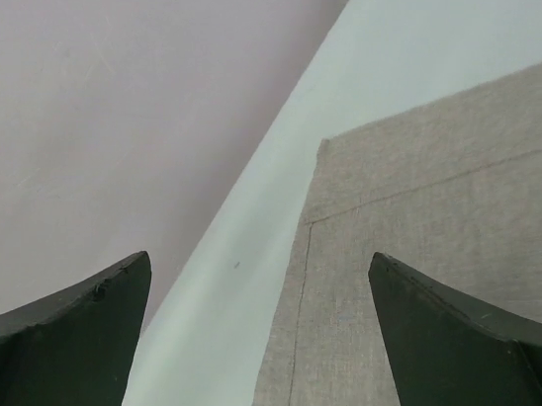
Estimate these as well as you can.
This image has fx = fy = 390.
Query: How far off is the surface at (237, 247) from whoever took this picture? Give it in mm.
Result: 400 millimeters
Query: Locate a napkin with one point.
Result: (466, 230)
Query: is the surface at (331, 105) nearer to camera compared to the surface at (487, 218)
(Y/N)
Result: N
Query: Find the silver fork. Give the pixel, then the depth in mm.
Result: not in frame
